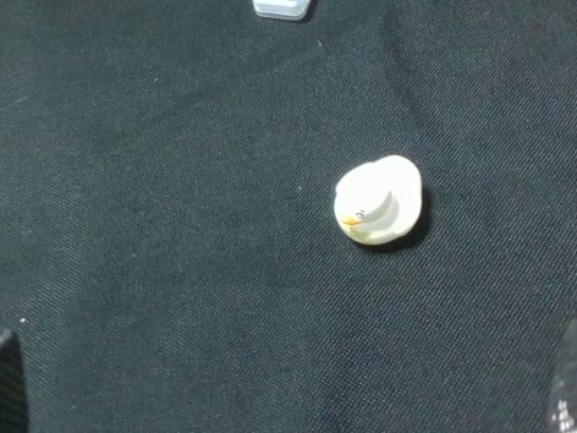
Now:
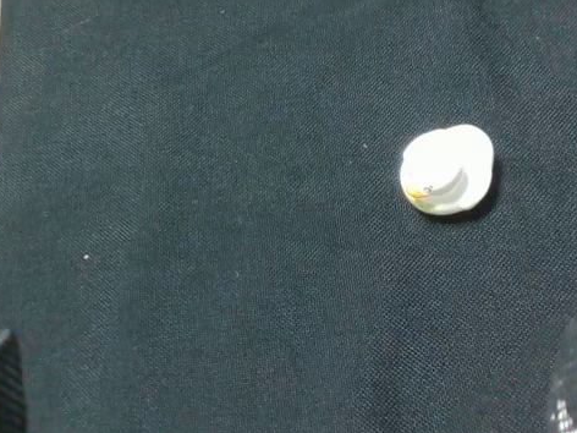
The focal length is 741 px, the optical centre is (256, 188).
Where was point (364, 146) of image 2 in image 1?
[299, 188]
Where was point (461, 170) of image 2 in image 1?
[390, 193]
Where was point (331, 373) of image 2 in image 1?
[279, 412]
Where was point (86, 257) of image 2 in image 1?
[22, 320]
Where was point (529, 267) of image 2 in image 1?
[468, 287]
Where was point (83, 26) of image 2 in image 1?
[21, 103]
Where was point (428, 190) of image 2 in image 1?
[360, 215]
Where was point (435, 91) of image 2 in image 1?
[363, 132]
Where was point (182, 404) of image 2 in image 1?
out of view
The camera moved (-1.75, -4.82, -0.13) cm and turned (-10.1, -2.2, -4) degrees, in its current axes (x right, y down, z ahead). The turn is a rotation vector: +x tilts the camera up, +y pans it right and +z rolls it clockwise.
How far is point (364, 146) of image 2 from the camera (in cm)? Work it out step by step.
Same point in image 1: (299, 188)
Lens distortion: small
Without the rotation = (299, 188) rotated by (10.1, 2.2, 4) degrees = (333, 60)
Shift in y = 60 - 146 = -86 px
Pixels from centre = 60 - 188 = -128 px
Depth = (focal length · move down - pixels from centre · move ahead) / shift = (741 · (-4.82) - (-128) · (-0.13)) / (-86) = (-3571.62 - 16.64) / (-86) = -3588.26 / (-86) = 41.7 cm
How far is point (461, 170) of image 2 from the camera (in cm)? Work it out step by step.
Same point in image 1: (390, 193)
Lens distortion: small
Without the rotation = (390, 193) rotated by (10.1, 2.2, 4) degrees = (426, 71)
Shift in y = 71 - 170 = -99 px
Pixels from centre = 71 - 188 = -117 px
Depth = (focal length · move down - pixels from centre · move ahead) / shift = (741 · (-4.82) - (-117) · (-0.13)) / (-99) = (-3571.62 - 15.21) / (-99) = -3586.83 / (-99) = 36.2 cm
